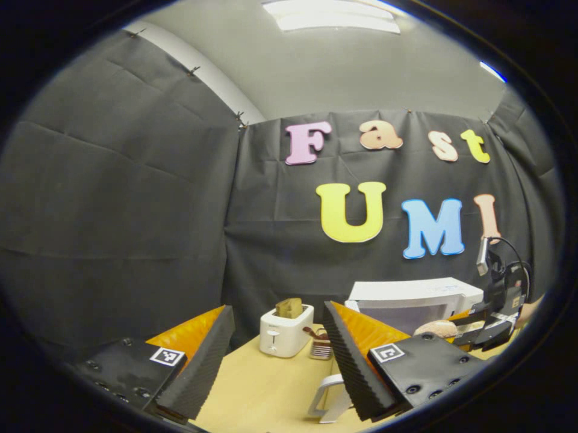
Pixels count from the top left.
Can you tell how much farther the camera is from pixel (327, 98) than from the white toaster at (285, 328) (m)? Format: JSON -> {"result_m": 1.649}
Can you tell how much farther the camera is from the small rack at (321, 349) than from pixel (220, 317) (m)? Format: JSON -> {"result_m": 0.354}
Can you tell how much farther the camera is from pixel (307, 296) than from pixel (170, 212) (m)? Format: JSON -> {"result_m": 0.134}
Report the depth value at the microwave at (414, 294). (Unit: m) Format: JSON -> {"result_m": 0.434}
